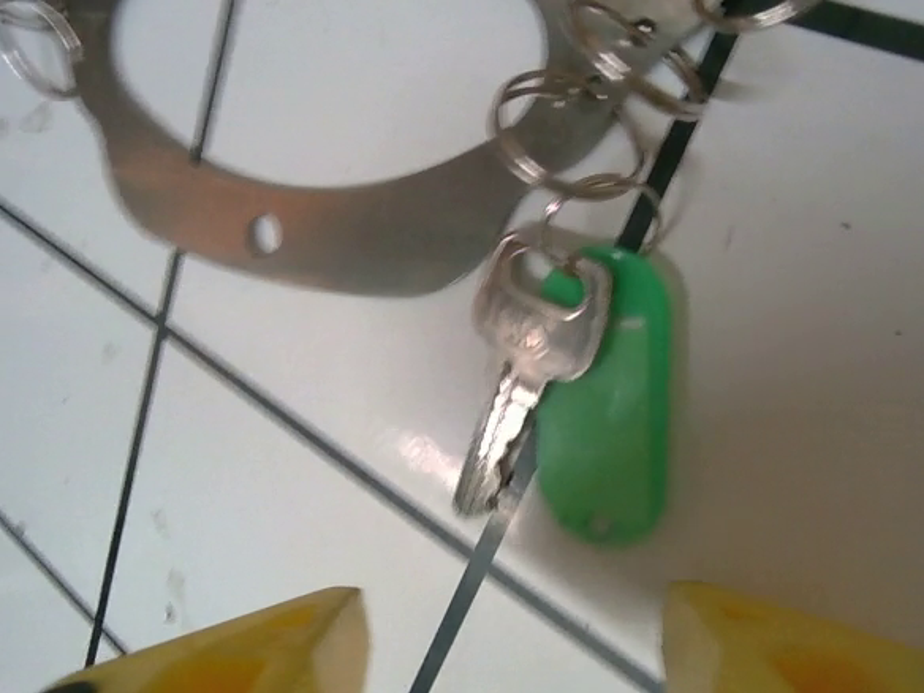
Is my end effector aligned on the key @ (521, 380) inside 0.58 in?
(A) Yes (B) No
B

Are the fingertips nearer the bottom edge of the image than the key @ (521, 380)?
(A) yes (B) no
A

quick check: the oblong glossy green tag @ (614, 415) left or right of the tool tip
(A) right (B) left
A

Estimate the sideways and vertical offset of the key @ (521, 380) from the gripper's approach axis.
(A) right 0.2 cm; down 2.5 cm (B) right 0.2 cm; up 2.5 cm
B

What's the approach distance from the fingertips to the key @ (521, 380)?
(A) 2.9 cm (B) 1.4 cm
A

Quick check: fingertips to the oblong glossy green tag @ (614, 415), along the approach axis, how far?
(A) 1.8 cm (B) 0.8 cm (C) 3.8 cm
A

